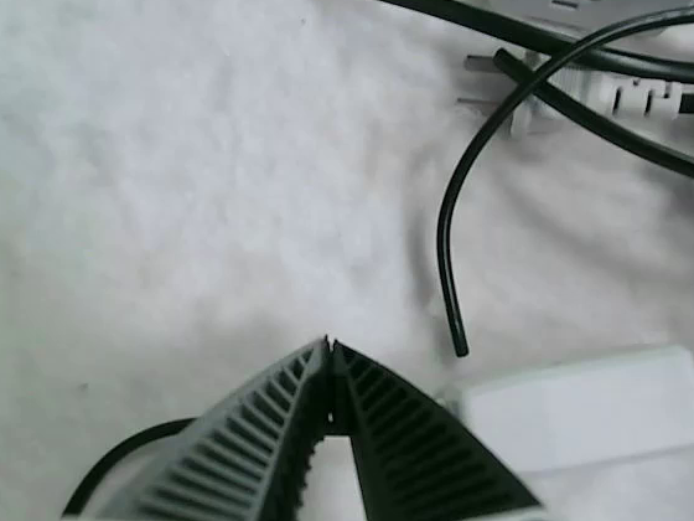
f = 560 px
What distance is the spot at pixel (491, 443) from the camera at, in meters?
0.135 meters
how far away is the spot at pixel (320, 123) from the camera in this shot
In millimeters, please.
156 millimeters
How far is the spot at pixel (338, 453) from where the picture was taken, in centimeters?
13.8 centimeters
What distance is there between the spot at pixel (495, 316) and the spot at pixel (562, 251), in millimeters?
24 millimeters
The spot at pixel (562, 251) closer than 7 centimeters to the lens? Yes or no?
no
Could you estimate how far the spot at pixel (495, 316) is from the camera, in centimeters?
14.1 centimeters
